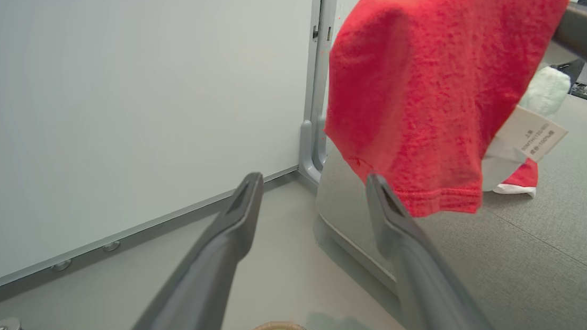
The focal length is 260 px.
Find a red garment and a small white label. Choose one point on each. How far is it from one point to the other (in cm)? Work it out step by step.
Red garment: pixel (439, 49), depth ~ 14.1 cm
Small white label: pixel (528, 131), depth ~ 15.9 cm
Difference in the image plane ~ 8.1 cm
Depth difference = 15.9 - 14.1 = 1.8 cm
Straight-line distance = sqrt(difference in the image plane**2 + depth difference**2) = sqrt(8.1**2 + 1.8**2) = 8.3 cm
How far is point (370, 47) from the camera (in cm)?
15.2
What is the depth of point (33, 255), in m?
0.469
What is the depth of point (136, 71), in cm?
45.5
